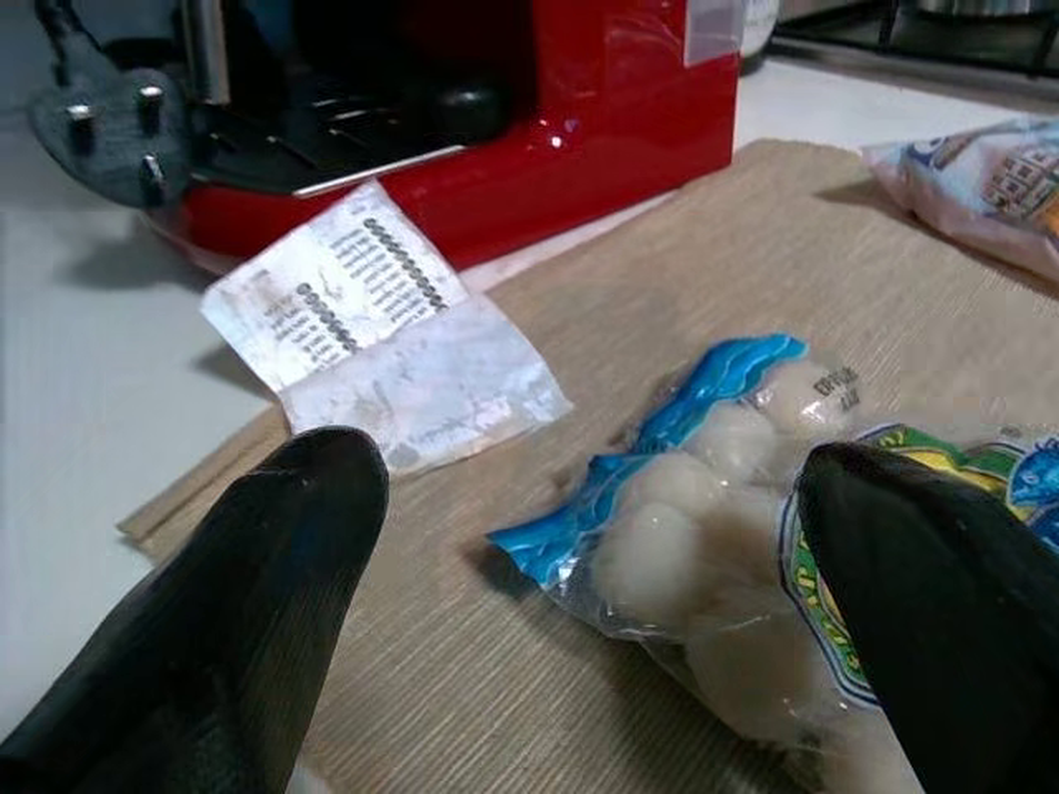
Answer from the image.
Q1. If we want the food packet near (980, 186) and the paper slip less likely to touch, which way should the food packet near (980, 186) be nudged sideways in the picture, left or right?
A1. Right.

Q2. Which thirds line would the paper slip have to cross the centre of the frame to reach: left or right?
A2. Right.

